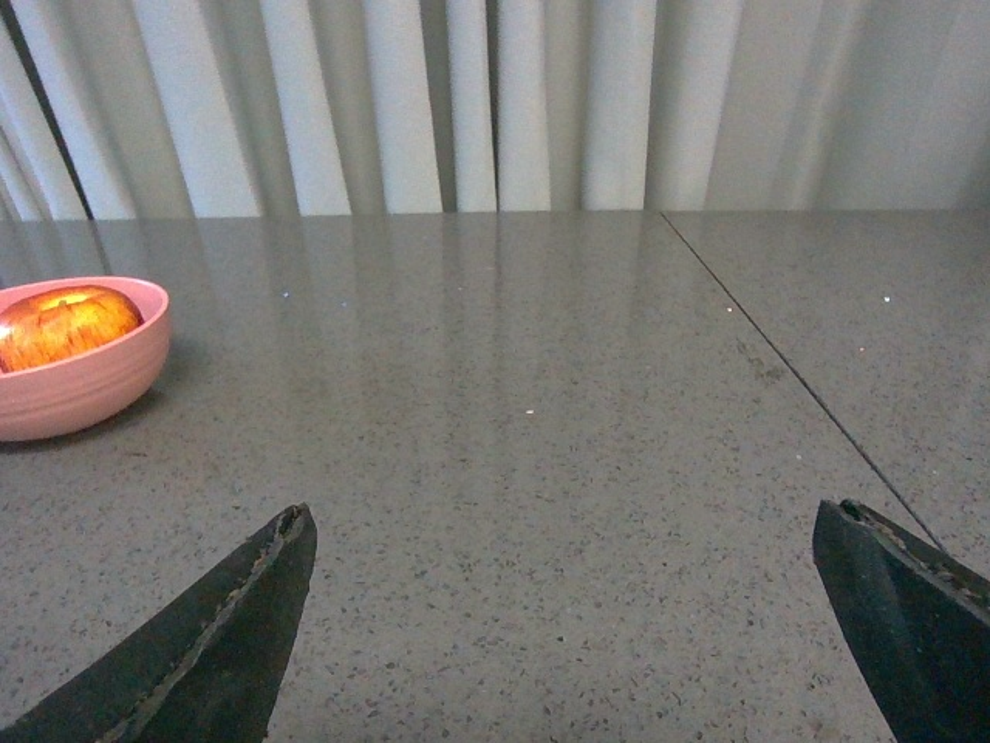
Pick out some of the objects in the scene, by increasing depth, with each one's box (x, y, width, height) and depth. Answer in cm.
- pink bowl: [0, 276, 170, 165]; 30.9 cm
- red yellow apple: [0, 285, 142, 87]; 32.9 cm
- white curtain: [0, 0, 990, 220]; 67.5 cm

